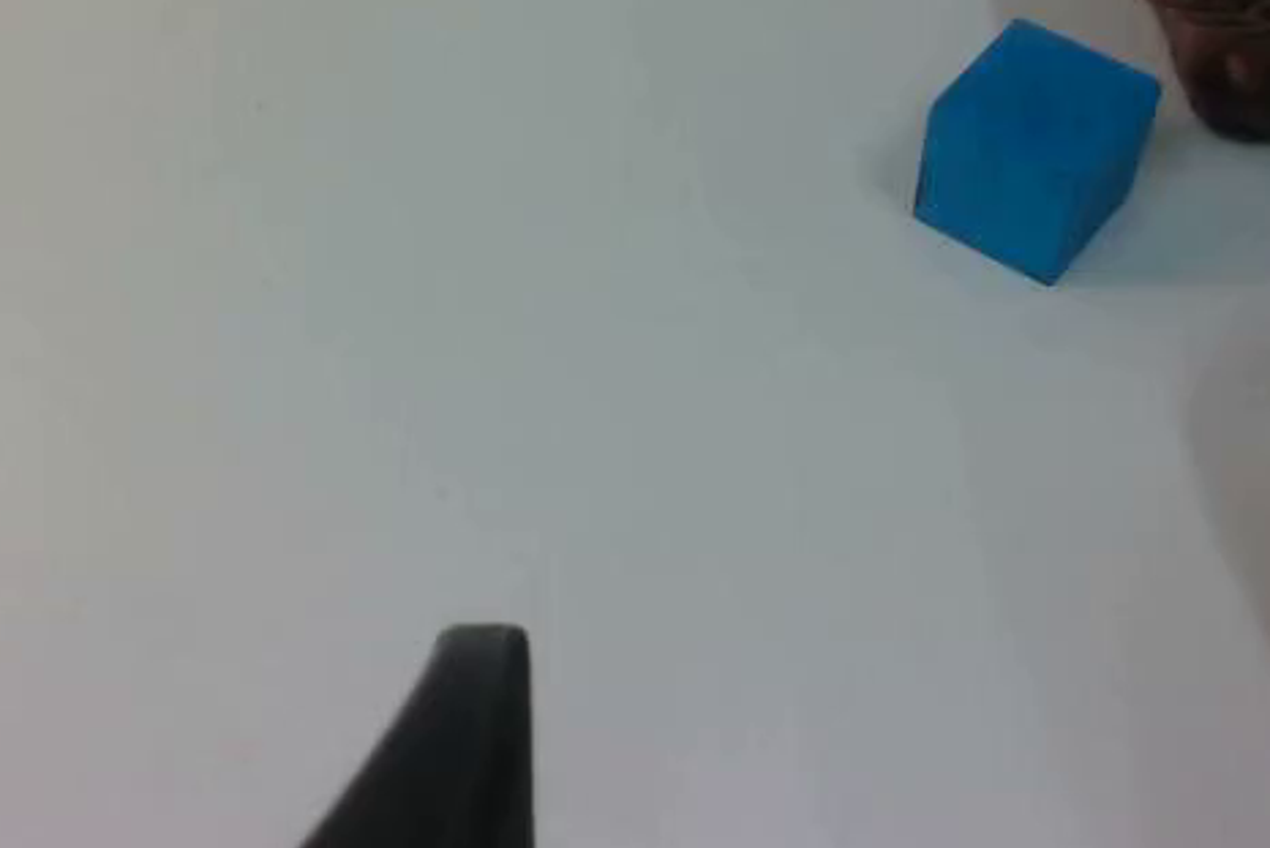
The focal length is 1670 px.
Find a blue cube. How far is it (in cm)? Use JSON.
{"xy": [1031, 148], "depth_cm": 47.9}
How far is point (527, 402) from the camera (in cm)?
49.0
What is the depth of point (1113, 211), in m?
0.521
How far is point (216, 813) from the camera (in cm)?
41.4
